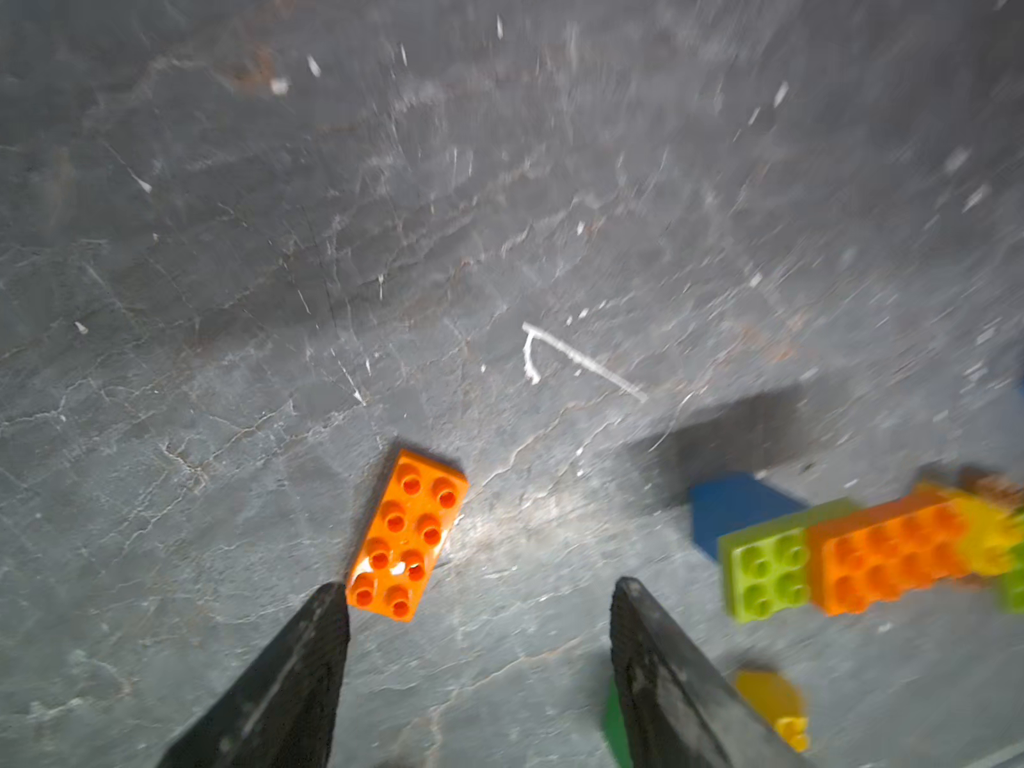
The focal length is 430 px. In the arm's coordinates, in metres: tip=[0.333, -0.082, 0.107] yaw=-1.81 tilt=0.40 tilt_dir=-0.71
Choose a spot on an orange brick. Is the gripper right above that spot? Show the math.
Orange brick: at (426, 489)
Spot straight below the gripper: (438, 473)
Error right in the picture ≈ -0.005 m
Error up in the picture ≈ -0.005 m
Picture right, in the arm's axes = (cos(yaw), sin(yaw)) = (cos(-1.81), sin(-1.81)) = (-0.237, -0.972)
Picture up, in the arm's axes = (-sin(yaw), cos(yaw)) = (0.972, -0.237)
Move = error right * picture right + error up * picture up = -0.005 * (-0.237, -0.972) + (-0.005) * (0.972, -0.237) = (-0.004, 0.006) m
New position = tip + move = (0.333, -0.082) + (-0.004, 0.006) = (0.329, -0.076) m
Distance to move = sqrt((-0.004)^2 + 0.006^2) = 0.007 m
Lined up (within 0.02 m)? 0.007 < 0.02, so yes
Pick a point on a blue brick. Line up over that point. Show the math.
Blue brick: at (733, 502)
Spot straight below the gripper: (438, 473)
Error right in the picture ≈ 0.139 m
Error up in the picture ≈ -0.021 m
Picture right, in the arm's axes = (cos(yaw), sin(yaw)) = (cos(-1.81), sin(-1.81)) = (-0.237, -0.972)
Picture up, in the arm's axes = (-sin(yaw), cos(yaw)) = (0.972, -0.237)
Move = error right * picture right + error up * picture up = 0.139 * (-0.237, -0.972) + (-0.021) * (0.972, -0.237) = (-0.053, -0.130) m
New position = tip + move = (0.333, -0.082) + (-0.053, -0.130) = (0.280, -0.212) m
Distance to move = sqrt((-0.053)^2 + (-0.130)^2) = 0.140 m
Lined up before the move (within 0.02 m)? 0.140 >= 0.02, so no
